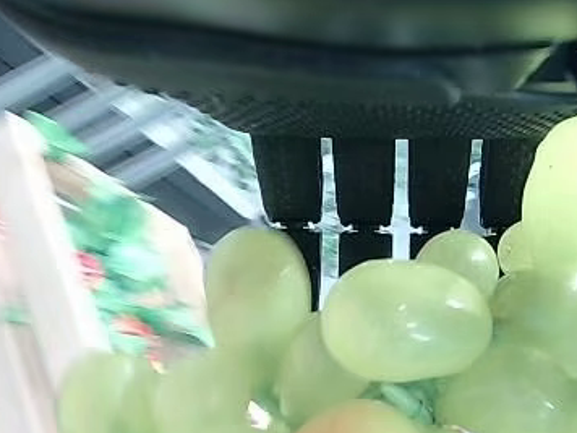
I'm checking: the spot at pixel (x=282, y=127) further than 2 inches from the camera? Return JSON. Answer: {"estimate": true}
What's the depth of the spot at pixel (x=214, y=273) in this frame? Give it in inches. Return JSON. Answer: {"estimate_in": 4.3}
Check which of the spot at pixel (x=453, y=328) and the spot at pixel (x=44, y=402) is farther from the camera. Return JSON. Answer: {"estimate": "spot at pixel (x=44, y=402)"}
